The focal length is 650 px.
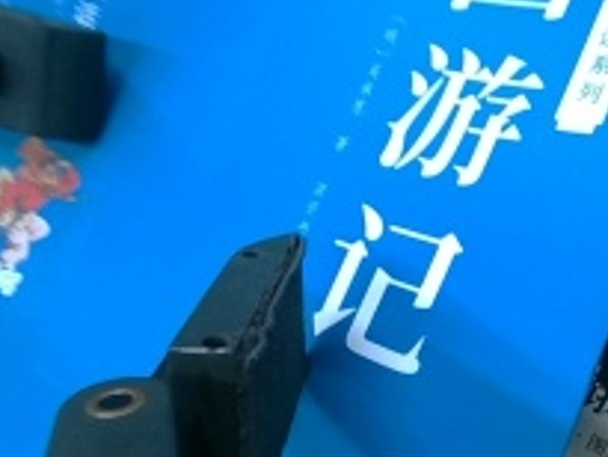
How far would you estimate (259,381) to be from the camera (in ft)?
0.23

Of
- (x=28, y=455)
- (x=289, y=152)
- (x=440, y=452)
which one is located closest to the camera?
(x=440, y=452)

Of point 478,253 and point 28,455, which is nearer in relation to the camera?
point 478,253

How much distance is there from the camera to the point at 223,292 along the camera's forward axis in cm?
8.0

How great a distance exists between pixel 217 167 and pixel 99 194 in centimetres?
3.1

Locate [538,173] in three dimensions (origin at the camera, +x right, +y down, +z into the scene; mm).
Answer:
(33, -8, 88)

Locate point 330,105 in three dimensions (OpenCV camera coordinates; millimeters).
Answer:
(5, -21, 111)

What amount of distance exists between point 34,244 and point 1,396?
36 millimetres

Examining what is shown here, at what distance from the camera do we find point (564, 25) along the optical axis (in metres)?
0.09

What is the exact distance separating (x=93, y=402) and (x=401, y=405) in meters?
0.04

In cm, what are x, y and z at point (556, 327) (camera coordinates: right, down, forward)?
(3.4, 1.3, 8.3)

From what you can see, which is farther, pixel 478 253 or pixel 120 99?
pixel 120 99

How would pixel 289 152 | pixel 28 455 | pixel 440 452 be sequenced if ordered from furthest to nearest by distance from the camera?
pixel 28 455 → pixel 289 152 → pixel 440 452

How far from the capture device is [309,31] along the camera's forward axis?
0.422 feet

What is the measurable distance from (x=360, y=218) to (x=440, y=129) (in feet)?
0.06

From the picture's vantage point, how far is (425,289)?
9.4 centimetres

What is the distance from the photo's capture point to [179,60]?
142mm

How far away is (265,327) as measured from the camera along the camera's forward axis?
0.245 feet

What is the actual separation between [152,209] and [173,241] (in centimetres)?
1.7

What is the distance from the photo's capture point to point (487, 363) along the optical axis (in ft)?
0.28

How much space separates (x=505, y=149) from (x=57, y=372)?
0.342 feet

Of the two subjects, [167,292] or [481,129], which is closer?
[481,129]

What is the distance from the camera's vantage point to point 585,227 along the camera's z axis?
0.08 m
